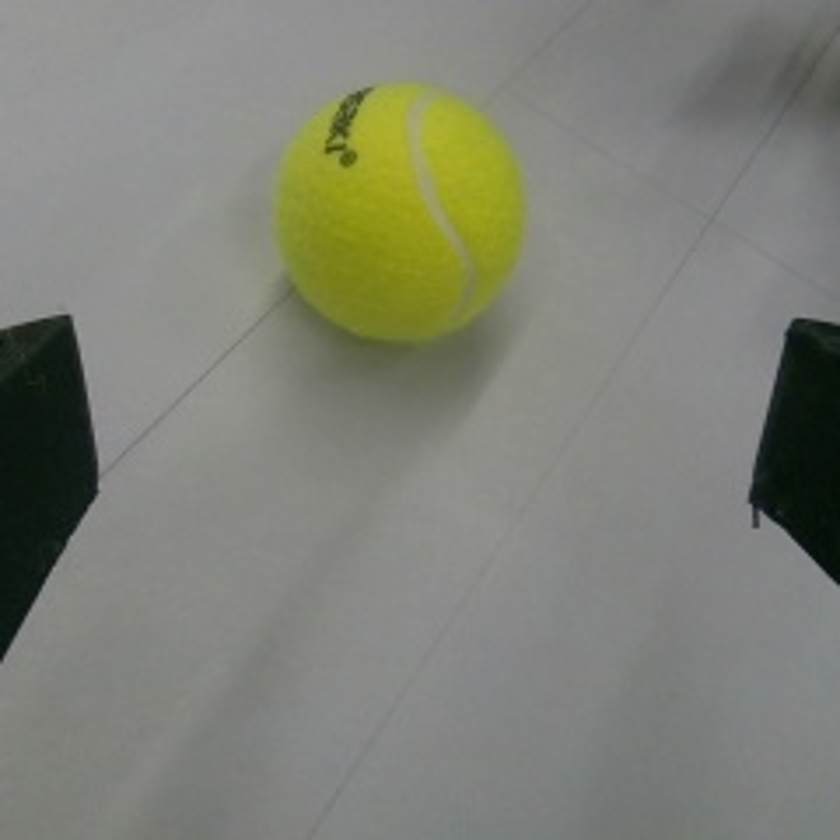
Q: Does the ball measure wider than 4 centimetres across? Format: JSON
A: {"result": true}
